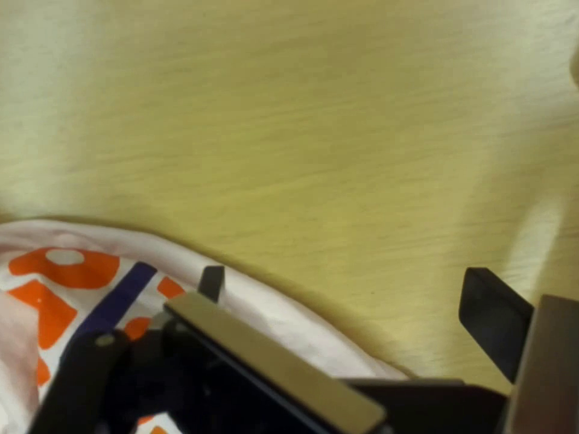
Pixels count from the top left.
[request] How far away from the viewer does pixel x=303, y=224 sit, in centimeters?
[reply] Roughly 23.8 centimeters.
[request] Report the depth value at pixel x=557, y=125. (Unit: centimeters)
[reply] Roughly 22.9 centimeters.
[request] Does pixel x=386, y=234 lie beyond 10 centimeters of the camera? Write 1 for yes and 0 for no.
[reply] 1
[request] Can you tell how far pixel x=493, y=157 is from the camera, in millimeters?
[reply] Roughly 231 millimeters.
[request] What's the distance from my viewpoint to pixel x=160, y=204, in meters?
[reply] Roughly 0.237 meters.
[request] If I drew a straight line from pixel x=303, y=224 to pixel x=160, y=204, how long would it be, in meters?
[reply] Roughly 0.078 meters.
